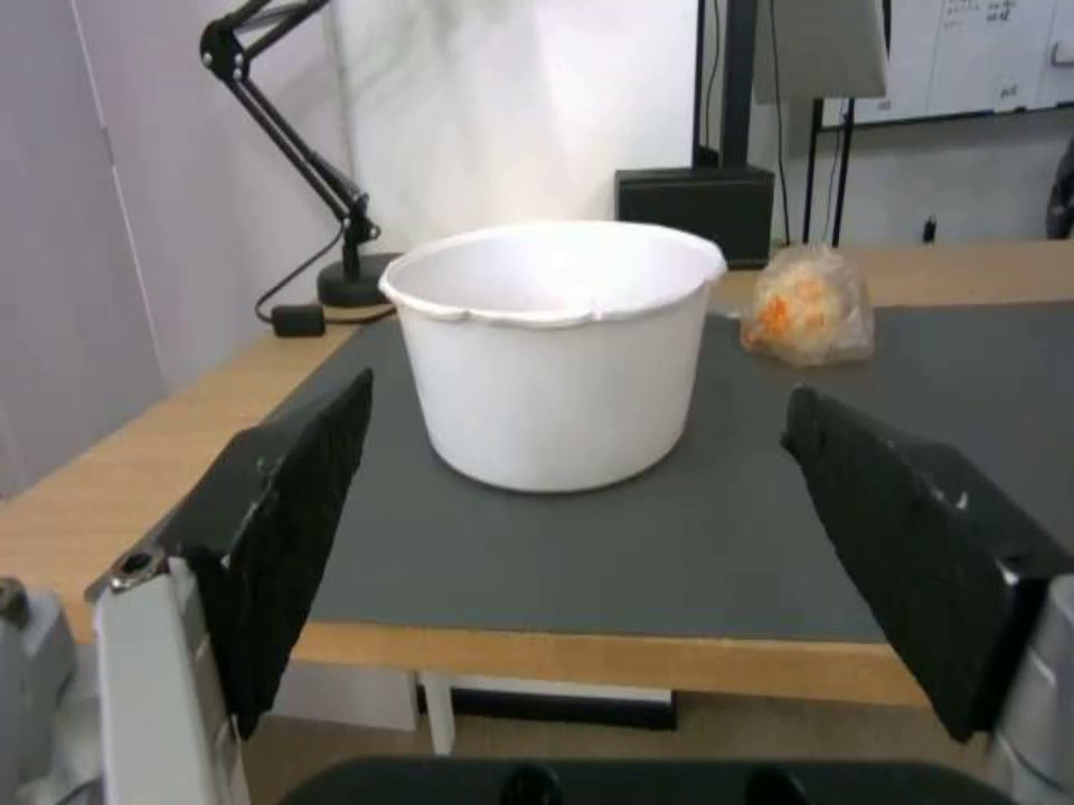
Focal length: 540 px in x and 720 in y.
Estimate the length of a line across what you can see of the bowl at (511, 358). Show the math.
Real span: about 18.2 cm
Opposite edges: (409, 362), (699, 352)
Span in pixels = sqrt((699 - 409)^2 + (362 - 352)^2) = 290 px
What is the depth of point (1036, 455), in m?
0.326
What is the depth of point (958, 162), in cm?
264.8
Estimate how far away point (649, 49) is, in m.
0.775
